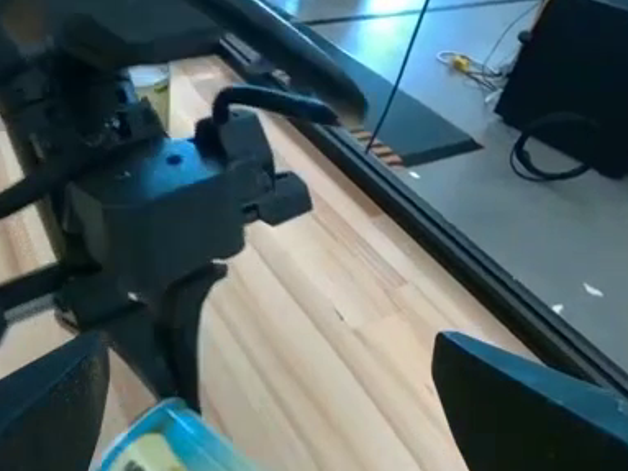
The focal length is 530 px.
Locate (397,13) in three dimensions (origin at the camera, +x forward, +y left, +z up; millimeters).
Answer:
(3545, -508, 1397)

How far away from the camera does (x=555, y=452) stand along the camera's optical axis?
82 millimetres

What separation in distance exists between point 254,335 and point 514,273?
1.592 metres

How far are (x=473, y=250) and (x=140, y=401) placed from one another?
28.4cm

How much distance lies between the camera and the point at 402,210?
1.572 ft

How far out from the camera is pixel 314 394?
337 mm

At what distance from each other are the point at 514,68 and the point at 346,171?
213.8cm

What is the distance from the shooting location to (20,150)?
19.7cm

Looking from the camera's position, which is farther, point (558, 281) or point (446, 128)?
point (446, 128)

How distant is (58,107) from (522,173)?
7.501 ft

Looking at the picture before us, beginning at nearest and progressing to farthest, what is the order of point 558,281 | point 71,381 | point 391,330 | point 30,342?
1. point 71,381
2. point 30,342
3. point 391,330
4. point 558,281

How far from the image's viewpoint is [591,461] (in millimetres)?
75

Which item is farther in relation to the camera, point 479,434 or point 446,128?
point 446,128

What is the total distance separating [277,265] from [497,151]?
2.133 meters

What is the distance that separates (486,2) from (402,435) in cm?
408.5

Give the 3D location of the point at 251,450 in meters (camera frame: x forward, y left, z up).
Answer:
(0.299, 0.036, -0.124)

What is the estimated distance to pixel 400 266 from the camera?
1.459 feet

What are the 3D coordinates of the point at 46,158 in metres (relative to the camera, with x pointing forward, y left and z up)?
(0.185, 0.099, 0.029)

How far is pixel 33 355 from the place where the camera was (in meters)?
0.315

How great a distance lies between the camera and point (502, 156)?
235.3cm

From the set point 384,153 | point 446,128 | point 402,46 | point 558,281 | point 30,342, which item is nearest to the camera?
point 30,342

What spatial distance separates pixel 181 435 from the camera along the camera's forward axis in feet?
0.680
